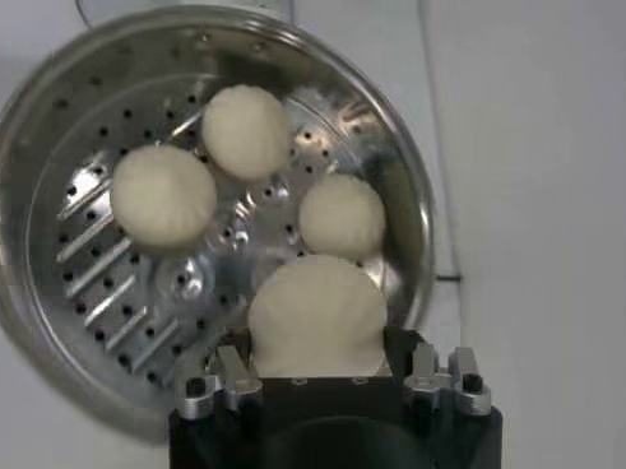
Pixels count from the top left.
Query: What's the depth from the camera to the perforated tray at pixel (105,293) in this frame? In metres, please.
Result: 0.30 metres
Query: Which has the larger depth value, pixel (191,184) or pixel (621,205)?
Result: pixel (621,205)
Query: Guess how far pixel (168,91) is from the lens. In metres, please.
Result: 0.35 metres
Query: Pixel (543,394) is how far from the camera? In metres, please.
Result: 0.46 metres
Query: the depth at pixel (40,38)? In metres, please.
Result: 0.49 metres
